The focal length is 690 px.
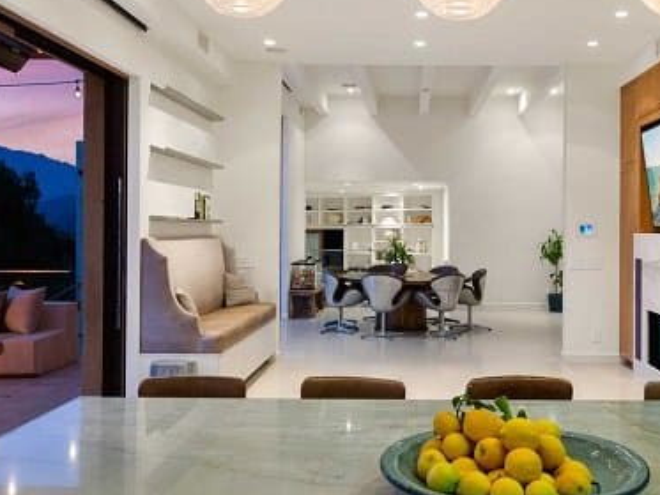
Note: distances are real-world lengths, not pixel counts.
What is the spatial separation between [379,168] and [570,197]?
5431 millimetres

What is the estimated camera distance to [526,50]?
6.78m

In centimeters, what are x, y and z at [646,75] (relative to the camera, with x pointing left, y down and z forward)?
(-313, -170, 647)

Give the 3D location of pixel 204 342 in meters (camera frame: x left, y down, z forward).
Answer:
(0.99, 0.75, 5.69)

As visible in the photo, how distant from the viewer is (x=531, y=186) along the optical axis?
12307 millimetres

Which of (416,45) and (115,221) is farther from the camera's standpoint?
(416,45)

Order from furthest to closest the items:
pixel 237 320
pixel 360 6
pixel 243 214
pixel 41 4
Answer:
pixel 243 214 > pixel 237 320 > pixel 360 6 > pixel 41 4

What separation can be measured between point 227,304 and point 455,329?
3.62 meters

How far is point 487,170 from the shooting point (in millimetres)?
12357

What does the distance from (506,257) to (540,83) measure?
3467 mm

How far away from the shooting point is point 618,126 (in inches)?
288

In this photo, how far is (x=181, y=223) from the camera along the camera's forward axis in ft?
22.4

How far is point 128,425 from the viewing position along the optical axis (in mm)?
2055

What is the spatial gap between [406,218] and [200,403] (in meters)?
10.7

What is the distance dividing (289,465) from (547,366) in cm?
613

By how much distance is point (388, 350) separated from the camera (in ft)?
27.1

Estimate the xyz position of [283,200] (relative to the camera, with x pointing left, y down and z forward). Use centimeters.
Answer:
(70, -76, 1098)

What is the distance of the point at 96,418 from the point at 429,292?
7711 millimetres

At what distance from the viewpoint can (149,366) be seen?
5772 millimetres

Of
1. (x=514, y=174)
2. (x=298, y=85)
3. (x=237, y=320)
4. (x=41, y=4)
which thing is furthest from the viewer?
(x=514, y=174)

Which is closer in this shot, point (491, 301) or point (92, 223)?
point (92, 223)

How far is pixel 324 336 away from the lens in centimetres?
923
